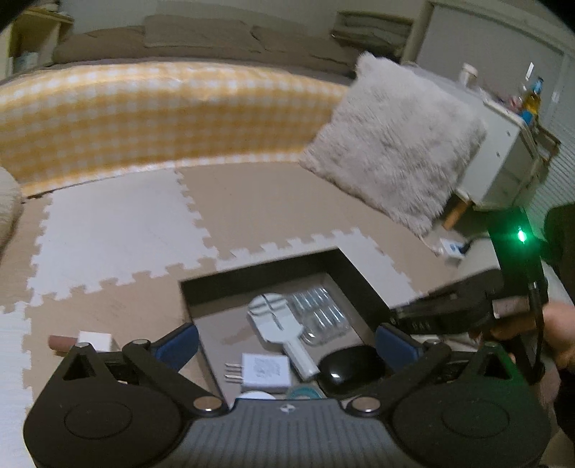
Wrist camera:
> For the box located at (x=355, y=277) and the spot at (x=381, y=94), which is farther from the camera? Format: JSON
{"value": "spot at (x=381, y=94)"}
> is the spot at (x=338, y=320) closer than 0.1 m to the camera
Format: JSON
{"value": false}
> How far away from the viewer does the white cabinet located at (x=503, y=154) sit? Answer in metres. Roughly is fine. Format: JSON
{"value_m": 0.44}
